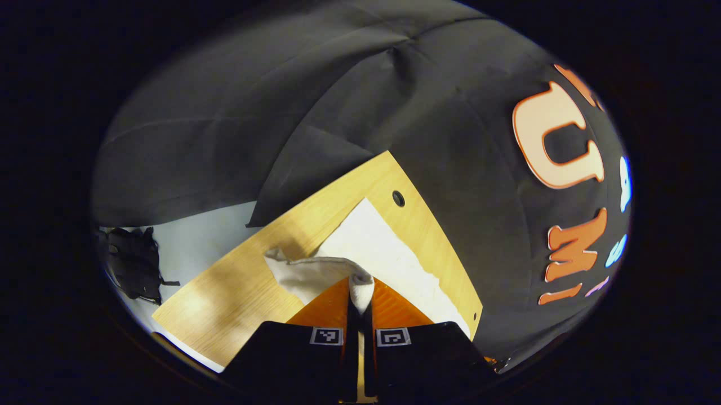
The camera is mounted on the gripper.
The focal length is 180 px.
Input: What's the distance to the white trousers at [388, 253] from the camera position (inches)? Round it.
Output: 16 inches.
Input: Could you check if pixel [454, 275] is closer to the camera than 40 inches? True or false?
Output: True.
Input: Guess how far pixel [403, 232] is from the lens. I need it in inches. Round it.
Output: 19 inches.
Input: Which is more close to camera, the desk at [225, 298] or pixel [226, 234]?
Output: The desk at [225, 298].
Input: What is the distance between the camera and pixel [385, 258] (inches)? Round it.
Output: 15 inches.
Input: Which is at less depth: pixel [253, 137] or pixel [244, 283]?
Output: Pixel [244, 283].
